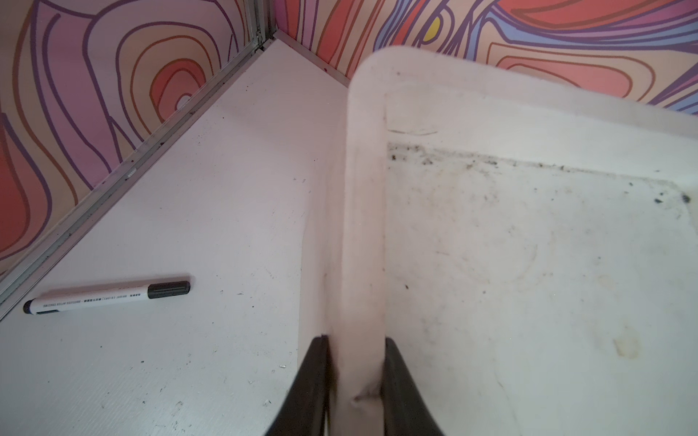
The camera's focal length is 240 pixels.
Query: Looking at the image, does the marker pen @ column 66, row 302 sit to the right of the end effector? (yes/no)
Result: no
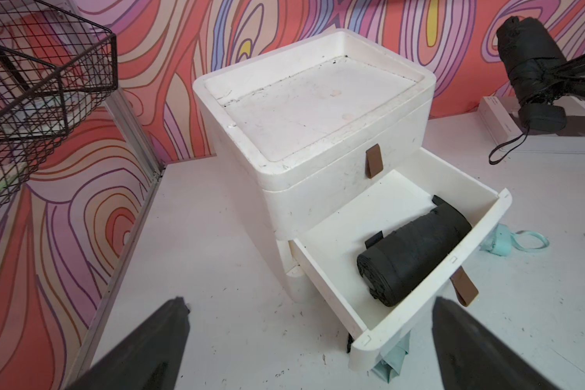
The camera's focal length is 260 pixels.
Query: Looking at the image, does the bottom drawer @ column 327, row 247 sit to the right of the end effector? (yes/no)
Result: yes
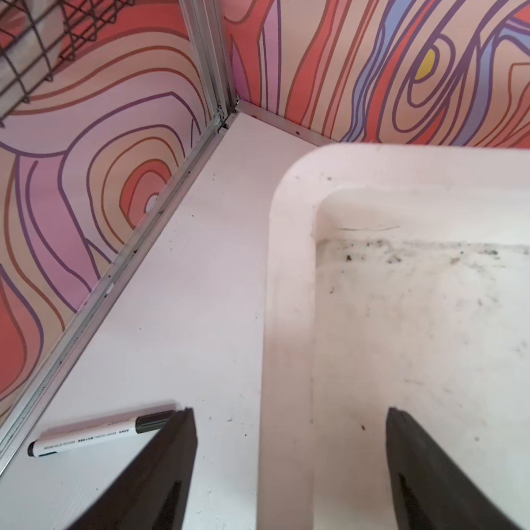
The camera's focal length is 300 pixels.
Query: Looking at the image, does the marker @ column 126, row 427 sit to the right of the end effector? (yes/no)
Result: no
